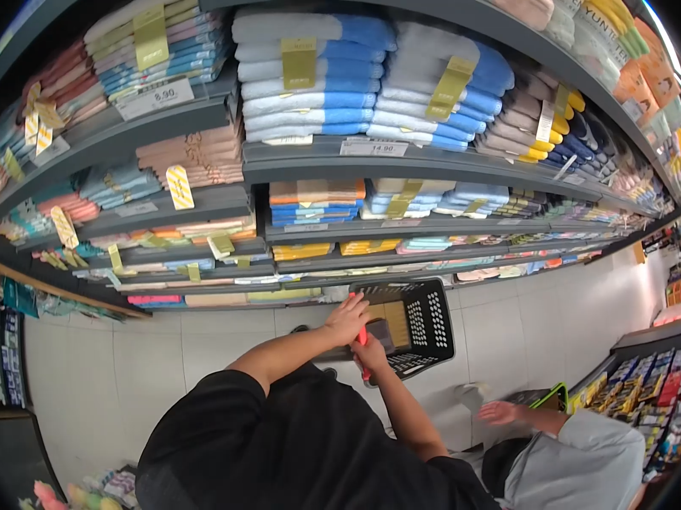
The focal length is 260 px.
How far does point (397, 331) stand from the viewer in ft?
5.113

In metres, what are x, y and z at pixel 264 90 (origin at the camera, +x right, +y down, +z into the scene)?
(-0.096, -0.210, 0.275)

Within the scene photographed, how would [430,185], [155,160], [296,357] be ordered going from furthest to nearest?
1. [430,185]
2. [296,357]
3. [155,160]

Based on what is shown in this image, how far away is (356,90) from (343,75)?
0.030m

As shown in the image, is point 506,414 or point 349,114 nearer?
point 349,114

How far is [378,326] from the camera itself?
141.1 cm

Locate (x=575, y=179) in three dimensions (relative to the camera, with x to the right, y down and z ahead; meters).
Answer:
(0.614, -0.203, 0.451)

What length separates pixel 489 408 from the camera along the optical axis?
797 mm

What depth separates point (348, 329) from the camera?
0.606 m

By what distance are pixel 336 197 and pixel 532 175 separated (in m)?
0.459

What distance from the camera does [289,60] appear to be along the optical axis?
236mm

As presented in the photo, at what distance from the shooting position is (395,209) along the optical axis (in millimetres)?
603

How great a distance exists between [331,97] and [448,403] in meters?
1.938

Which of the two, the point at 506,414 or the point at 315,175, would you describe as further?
the point at 506,414

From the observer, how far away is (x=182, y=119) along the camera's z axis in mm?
286

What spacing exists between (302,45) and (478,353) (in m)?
2.115

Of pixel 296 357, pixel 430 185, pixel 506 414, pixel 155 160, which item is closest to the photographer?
pixel 155 160

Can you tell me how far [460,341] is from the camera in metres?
1.731

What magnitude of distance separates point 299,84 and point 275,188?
250mm

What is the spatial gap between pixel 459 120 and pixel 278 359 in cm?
49.7

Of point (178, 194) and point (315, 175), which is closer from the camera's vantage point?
point (178, 194)

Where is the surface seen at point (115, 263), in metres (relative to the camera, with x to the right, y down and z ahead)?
(-0.665, 0.022, 0.562)

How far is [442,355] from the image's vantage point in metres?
1.103
